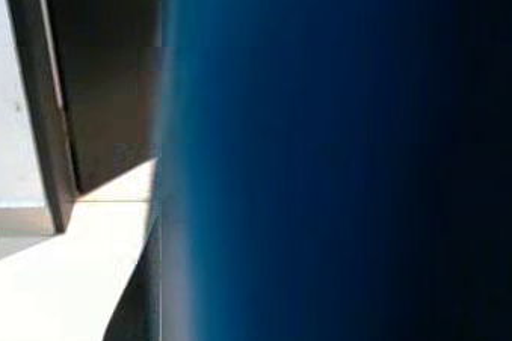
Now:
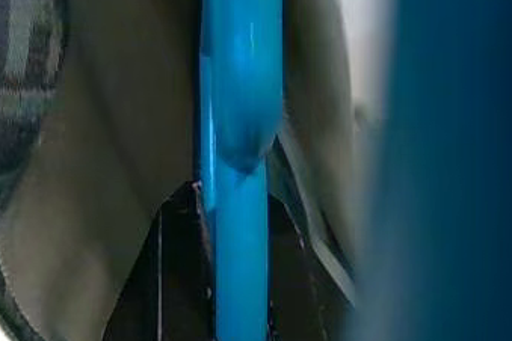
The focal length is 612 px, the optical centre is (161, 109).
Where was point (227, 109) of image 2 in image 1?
moved
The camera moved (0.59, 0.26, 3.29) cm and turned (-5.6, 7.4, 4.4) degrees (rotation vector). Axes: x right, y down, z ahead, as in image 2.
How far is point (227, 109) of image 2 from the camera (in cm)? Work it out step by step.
Match in image 1: it moved, so can't triangulate
Depth by eye ≈ 7.0 cm
